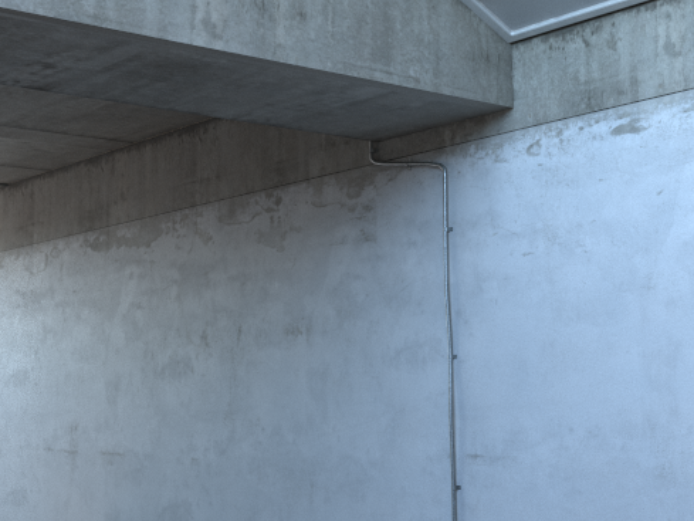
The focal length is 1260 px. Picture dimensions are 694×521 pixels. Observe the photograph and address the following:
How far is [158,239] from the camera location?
9.29m

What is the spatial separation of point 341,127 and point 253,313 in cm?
180

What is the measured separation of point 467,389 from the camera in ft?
22.2

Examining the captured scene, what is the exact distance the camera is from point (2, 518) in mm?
11000

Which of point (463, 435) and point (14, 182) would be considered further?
point (14, 182)

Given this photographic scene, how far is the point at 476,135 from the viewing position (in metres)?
6.81

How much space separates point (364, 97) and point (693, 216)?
173 cm

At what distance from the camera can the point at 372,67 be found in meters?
5.98

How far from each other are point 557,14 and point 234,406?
3.55m

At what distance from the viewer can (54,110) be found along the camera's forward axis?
8507mm

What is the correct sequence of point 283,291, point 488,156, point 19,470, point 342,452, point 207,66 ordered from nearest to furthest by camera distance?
point 207,66
point 488,156
point 342,452
point 283,291
point 19,470

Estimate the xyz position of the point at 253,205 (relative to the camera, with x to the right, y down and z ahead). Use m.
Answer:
(-0.62, -0.37, 8.38)

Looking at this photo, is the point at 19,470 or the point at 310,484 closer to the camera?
the point at 310,484

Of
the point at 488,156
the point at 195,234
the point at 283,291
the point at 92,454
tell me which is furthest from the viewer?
the point at 92,454

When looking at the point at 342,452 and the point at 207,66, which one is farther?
the point at 342,452

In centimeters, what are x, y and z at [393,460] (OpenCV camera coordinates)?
(27, 114, 718)

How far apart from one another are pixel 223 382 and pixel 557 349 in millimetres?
2949

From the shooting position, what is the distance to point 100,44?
17.4 ft

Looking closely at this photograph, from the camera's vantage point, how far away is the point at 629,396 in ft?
19.5

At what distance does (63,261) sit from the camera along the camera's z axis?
10407 mm

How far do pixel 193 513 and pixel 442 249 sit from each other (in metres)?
2.97

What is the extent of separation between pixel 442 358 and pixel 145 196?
3409 millimetres

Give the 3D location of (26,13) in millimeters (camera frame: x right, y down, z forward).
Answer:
(-1235, -952, 4874)
